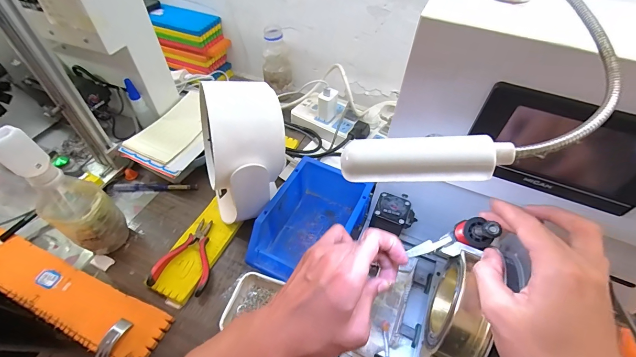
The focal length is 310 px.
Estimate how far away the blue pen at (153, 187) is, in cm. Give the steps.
Edge pixels: (110, 187), (197, 187)
True size across the view: about 15.8 cm
Apparent size = 197 - 110 = 87 px
Depth = focal length * true size / apparent size = 310 * 15.8 / 87 = 56.3 cm
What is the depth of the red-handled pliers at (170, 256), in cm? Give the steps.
Edge pixels: (200, 222), (199, 295)
True size across the view: about 10.8 cm
Apparent size = sqrt((200 - 199)^2 + (295 - 222)^2) = 73 px
Depth = focal length * true size / apparent size = 310 * 10.8 / 73 = 45.9 cm
